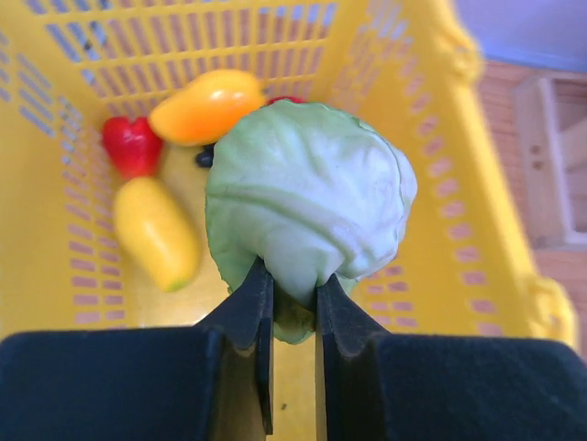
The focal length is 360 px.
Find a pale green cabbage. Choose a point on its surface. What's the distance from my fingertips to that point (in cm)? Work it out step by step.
Where the fingertips would meet: pixel (297, 268), depth ~ 14.9 cm
Pale green cabbage: pixel (307, 197), depth ~ 11.7 cm
Ahead = object depth - fingertip depth = 11.7 - 14.9 = -3.2 cm
Right of the fingertips ~ 0.4 cm
Down from the fingertips ~ -2.7 cm
Total distance = sqrt(ahead**2 + right**2 + down**2) = sqrt((-3.2)**2 + 0.4**2 + (-2.7)**2) = 4.2 cm
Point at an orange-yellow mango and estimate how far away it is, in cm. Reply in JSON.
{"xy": [206, 105], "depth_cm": 34.5}
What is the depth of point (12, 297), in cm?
22.0
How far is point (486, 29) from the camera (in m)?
0.505
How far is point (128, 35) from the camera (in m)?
0.299
